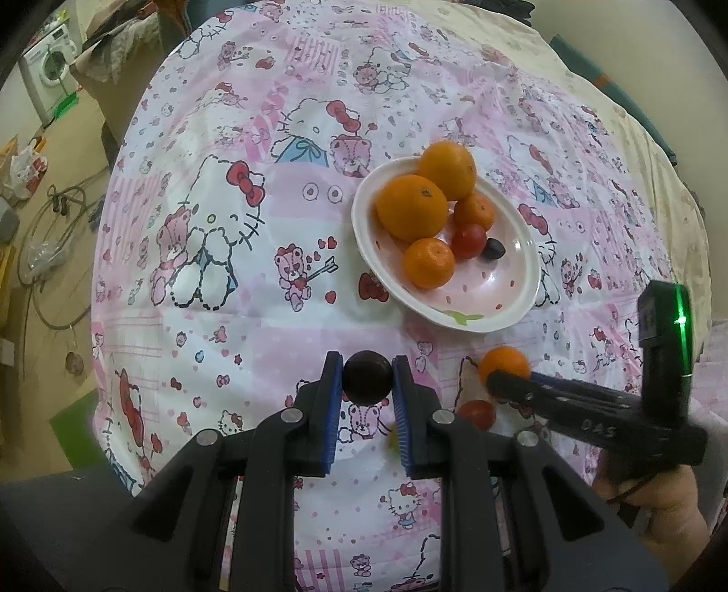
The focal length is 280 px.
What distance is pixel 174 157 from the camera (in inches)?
8.41

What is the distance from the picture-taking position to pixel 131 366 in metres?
0.15

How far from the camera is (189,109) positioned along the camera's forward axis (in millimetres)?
233

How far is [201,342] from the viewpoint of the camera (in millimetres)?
167

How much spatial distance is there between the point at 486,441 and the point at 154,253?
0.828ft

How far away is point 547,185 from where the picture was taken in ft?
1.10

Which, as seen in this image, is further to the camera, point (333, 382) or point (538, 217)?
point (538, 217)

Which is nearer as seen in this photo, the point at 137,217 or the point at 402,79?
the point at 137,217

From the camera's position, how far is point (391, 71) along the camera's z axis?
13.34 inches

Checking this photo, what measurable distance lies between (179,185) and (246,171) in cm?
6.7

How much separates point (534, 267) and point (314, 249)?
219mm

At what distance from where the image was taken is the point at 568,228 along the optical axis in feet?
1.01

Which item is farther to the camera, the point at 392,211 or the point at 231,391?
the point at 392,211

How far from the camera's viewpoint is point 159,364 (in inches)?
5.98

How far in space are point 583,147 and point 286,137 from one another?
0.64 m

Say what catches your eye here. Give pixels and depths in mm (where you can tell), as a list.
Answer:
- washing machine [48,68]
- dark round fruit [366,380]: 110 mm
- white plate [455,319]: 213 mm
- red tomato [468,240]: 248 mm
- small tangerine [503,360]: 194 mm
- dark grape [493,249]: 262 mm

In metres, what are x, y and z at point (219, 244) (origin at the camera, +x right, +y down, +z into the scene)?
(-0.108, -0.036, 0.186)

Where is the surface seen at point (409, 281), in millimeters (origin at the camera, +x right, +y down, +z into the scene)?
(37, -9, 234)
